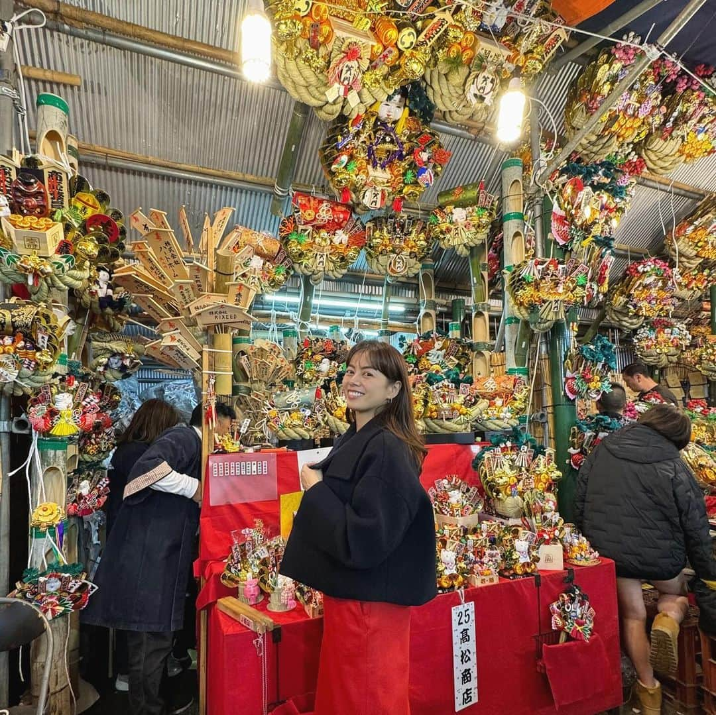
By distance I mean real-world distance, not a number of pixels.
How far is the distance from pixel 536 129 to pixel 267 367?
9.11 ft

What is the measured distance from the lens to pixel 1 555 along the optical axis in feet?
7.80

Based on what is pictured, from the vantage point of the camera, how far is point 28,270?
2318 millimetres

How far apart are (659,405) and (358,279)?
3121mm

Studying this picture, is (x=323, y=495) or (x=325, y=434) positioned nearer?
(x=323, y=495)

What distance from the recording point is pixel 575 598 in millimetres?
2615

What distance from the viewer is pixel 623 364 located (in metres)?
7.61

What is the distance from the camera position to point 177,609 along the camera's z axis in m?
2.53

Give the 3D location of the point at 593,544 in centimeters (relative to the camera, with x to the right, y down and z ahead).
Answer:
(137, 109, 300)

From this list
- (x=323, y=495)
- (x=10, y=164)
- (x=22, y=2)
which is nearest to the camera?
(x=323, y=495)

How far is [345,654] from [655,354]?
17.5ft

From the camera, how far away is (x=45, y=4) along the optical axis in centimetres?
286

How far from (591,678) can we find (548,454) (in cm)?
123

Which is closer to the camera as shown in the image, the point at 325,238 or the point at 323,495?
the point at 323,495

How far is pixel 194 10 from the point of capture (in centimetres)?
344

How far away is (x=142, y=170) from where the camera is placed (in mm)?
3928

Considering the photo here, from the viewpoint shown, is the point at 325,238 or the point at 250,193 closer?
the point at 325,238

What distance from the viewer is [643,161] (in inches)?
177

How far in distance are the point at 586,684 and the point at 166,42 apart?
14.2ft

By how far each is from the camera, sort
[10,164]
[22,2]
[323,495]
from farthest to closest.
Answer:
[22,2], [10,164], [323,495]

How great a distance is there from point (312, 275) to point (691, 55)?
11.2 feet

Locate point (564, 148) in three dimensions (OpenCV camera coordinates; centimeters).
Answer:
(146, -148, 363)

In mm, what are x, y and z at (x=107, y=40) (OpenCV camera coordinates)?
(-1513, -1920, 3111)
